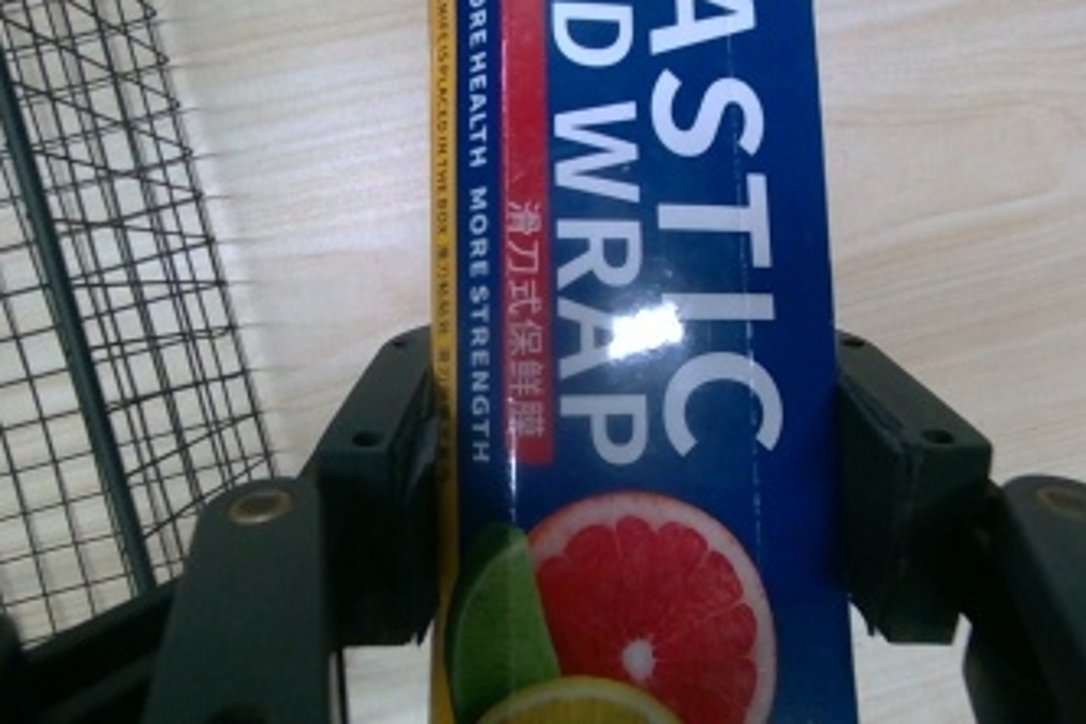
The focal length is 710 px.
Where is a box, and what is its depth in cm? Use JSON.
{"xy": [647, 601], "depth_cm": 7.7}
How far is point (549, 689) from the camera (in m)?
0.073
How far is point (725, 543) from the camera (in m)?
0.079
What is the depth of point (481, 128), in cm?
8.6
